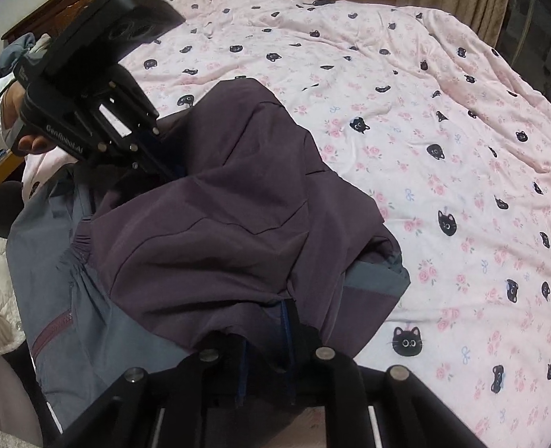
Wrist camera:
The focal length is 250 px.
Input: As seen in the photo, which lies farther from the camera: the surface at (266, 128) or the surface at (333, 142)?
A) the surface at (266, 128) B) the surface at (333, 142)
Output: B) the surface at (333, 142)
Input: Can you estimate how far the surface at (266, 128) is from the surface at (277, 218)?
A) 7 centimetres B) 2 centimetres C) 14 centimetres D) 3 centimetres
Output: A) 7 centimetres
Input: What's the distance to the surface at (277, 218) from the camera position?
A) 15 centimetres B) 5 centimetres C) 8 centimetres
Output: A) 15 centimetres
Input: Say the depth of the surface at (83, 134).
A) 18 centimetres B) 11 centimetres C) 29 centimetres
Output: B) 11 centimetres
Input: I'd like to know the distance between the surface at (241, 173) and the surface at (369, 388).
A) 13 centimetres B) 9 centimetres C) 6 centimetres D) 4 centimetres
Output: A) 13 centimetres
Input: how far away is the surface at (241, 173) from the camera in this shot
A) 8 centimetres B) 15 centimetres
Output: B) 15 centimetres
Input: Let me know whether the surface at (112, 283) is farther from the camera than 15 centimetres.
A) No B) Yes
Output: A) No
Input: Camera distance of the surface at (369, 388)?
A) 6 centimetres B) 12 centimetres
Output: A) 6 centimetres
